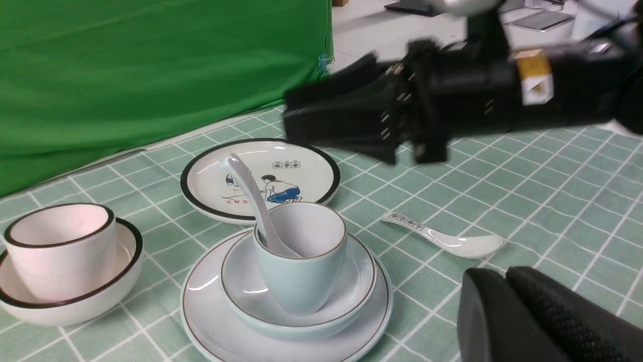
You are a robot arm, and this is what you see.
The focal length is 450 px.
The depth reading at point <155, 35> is sixty-one centimetres.
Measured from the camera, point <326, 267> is thirty-four centimetres away.
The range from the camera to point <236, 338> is thirty-six centimetres.
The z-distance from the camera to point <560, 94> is twenty-seven centimetres.
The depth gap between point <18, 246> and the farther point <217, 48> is thirty-five centimetres.
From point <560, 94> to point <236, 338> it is twenty-nine centimetres.
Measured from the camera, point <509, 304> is ten centimetres away.
